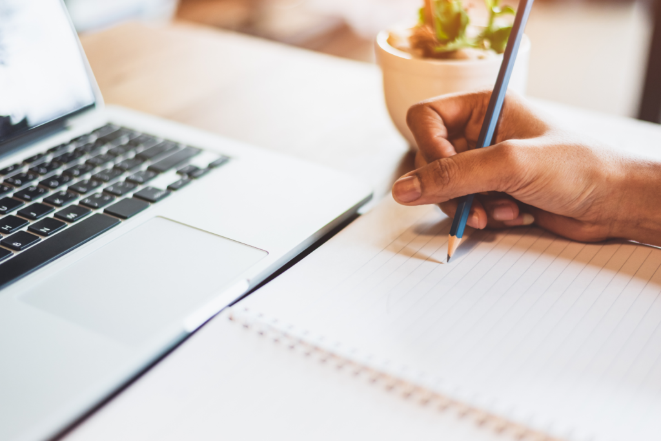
[INFO] the black keyboard key at pixel (174, 159) depth value: 0.428 meters.
[INFO] the ceramic plant pot z distance from camera: 0.433 meters.
[INFO] spatial distance the ceramic plant pot at pixel (437, 77) to the black keyboard key at pixel (174, 159): 0.142 meters.
[INFO] point (601, 234) farther than point (365, 323) by: 0.051 meters.
[INFO] range to point (284, 369): 0.312 meters.
[INFO] range to point (414, 343): 0.318 meters.
[INFO] direct distance point (601, 234)–point (414, 343): 0.116 meters.
